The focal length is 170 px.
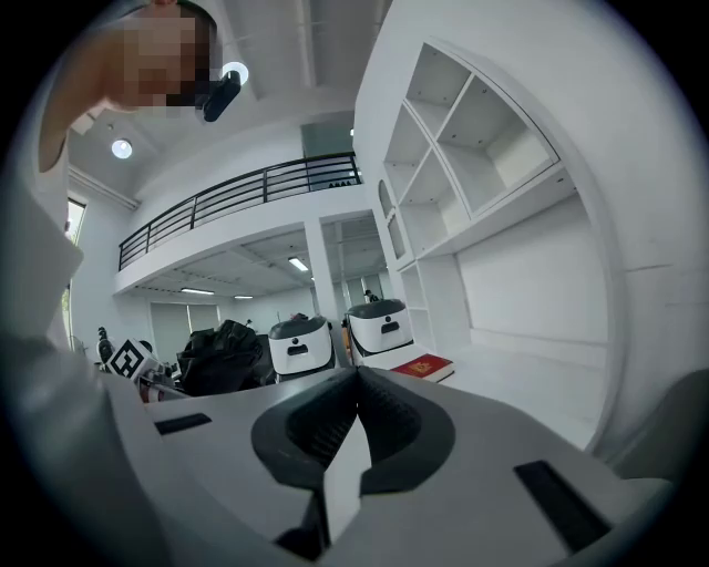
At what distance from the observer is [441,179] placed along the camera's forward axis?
0.665 metres

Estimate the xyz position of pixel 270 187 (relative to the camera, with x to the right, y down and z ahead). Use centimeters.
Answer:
(-149.7, -165.4, 245.1)

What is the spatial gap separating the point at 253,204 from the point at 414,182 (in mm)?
2802

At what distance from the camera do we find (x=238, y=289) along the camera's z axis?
15.568 feet

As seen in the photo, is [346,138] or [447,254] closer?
[447,254]

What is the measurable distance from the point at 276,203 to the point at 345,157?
1.564m

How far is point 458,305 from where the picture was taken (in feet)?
2.637

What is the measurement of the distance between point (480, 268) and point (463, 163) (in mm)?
481

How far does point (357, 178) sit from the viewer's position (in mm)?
2530

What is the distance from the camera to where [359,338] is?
1419mm

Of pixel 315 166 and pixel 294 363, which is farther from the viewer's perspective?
pixel 315 166

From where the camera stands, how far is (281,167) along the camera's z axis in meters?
2.508

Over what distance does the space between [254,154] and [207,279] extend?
3359mm

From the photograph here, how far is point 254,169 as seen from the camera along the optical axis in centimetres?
259.3

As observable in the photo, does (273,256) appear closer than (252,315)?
Yes

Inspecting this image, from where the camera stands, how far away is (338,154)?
2623 millimetres

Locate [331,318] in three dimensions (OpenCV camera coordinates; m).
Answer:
(-0.329, 0.431, 2.049)

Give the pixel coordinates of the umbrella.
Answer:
[223,356]
